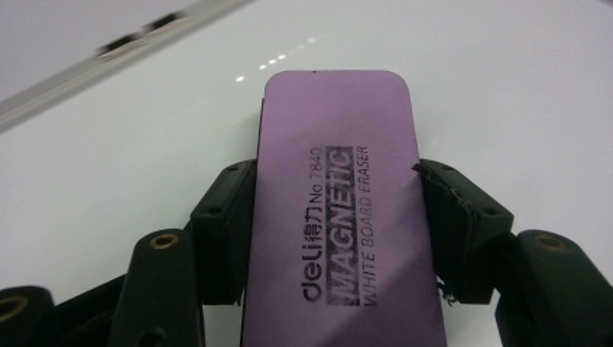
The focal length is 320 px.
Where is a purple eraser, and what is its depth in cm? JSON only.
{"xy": [341, 285], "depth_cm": 7.5}
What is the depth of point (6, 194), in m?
0.13
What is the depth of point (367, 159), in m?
0.09
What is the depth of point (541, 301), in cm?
5.0
